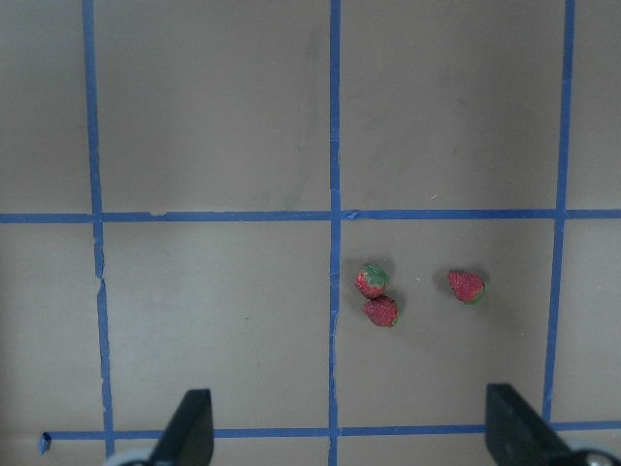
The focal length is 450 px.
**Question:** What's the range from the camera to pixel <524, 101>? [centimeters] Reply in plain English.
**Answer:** I'd estimate 45.5 centimeters.

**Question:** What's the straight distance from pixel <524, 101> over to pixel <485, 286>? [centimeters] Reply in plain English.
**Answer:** They're about 19.3 centimeters apart.

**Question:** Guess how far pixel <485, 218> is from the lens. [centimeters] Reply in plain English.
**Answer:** It's 46.9 centimeters away.

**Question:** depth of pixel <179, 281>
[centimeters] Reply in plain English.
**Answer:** Close to 46.8 centimeters.

